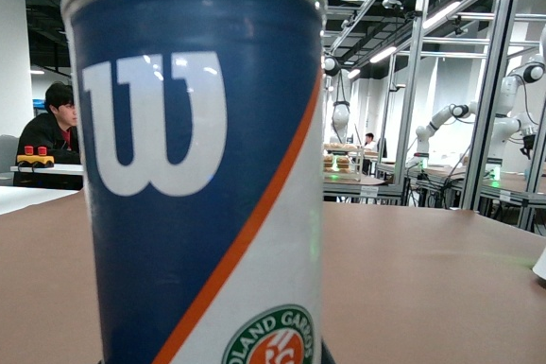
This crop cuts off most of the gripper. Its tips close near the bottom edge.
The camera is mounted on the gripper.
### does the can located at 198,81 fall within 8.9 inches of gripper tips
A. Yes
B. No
A. Yes

